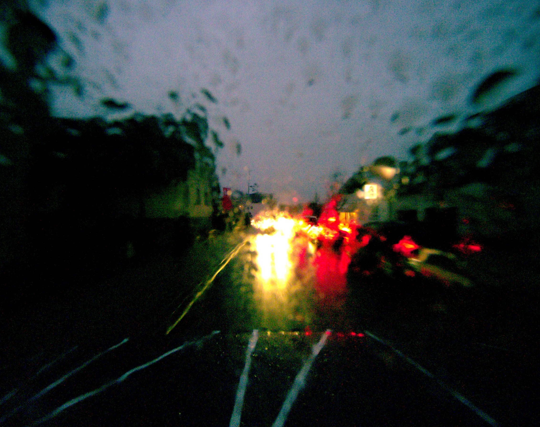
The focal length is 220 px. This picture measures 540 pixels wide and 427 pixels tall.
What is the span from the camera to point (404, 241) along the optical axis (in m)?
5.13

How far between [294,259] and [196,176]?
10.2 meters

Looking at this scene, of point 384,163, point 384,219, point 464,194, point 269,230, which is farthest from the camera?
point 384,163

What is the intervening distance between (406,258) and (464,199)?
11412 mm

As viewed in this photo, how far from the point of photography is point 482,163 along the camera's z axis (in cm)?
1288

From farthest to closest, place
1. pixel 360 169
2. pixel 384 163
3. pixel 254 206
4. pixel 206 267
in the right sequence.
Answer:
pixel 254 206
pixel 360 169
pixel 384 163
pixel 206 267

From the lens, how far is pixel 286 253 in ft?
33.5

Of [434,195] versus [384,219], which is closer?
[434,195]

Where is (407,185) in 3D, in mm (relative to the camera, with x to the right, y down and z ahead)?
(10577, -2115, 17767)

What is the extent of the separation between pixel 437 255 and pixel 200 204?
47.6ft

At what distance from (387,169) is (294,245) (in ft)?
126

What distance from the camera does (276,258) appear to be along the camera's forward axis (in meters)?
8.85

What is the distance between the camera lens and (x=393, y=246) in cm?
543

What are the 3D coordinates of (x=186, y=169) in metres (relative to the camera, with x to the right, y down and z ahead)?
(-4.85, -2.49, 12.17)

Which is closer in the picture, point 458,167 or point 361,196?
point 458,167

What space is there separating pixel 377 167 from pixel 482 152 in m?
35.5

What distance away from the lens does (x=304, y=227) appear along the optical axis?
19.9 meters

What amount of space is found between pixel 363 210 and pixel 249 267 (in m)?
21.8

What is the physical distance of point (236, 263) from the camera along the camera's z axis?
26.2 ft

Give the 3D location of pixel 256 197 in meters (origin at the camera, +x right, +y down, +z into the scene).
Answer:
(-4.54, -4.79, 67.24)

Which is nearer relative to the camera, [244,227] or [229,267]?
[229,267]

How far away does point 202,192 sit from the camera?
1670 cm

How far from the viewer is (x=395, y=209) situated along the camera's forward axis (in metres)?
18.9
